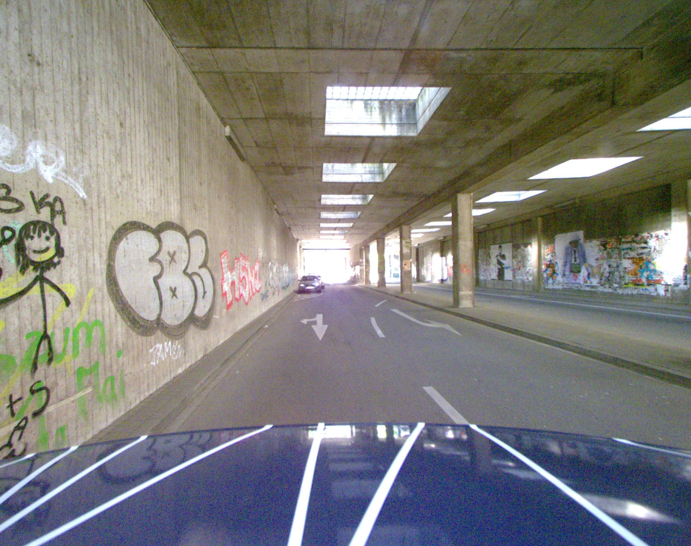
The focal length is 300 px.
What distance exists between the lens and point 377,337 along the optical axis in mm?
7506

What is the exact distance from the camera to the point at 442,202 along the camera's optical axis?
12119mm

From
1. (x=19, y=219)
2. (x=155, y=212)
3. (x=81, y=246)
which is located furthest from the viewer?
(x=155, y=212)

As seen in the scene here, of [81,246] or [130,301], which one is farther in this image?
[130,301]

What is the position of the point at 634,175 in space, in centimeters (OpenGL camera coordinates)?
(1048, 356, -1178)

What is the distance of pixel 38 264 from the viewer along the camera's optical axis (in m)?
2.06

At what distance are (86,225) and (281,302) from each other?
13.6 m

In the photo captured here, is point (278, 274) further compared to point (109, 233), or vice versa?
point (278, 274)

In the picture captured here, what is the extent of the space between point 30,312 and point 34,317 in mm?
49

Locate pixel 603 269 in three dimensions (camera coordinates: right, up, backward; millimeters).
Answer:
(11973, 158, -14928)

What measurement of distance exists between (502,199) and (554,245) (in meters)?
5.03

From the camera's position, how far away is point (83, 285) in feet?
8.20

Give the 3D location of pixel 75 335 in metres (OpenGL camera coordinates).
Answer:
(-2.37, -0.55, -2.38)

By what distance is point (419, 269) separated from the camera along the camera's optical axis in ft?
132

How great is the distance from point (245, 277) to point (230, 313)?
1776mm

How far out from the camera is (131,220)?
3205 mm

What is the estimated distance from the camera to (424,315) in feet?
35.1

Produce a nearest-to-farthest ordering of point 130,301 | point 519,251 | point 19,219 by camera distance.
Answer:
point 19,219 < point 130,301 < point 519,251

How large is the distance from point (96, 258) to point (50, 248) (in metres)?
0.47

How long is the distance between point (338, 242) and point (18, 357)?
32.2 metres

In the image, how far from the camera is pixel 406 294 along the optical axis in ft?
58.9

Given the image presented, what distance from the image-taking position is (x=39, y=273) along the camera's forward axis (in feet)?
6.79

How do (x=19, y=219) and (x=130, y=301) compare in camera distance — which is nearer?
(x=19, y=219)
